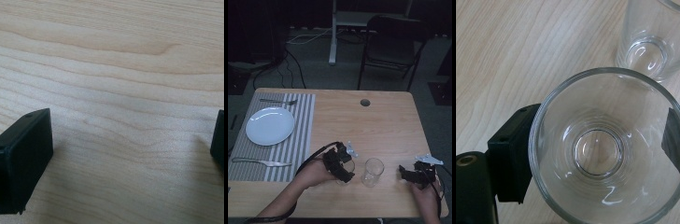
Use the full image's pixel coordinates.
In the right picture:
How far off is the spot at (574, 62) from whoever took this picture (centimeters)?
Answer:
20.1 centimeters
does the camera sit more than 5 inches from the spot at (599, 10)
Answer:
yep
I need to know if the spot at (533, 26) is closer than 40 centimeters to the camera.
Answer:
yep
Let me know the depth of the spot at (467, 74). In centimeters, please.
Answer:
20.9 centimeters
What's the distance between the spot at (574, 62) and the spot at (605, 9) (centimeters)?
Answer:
6.8 centimeters
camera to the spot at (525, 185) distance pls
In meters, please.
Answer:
0.085 meters
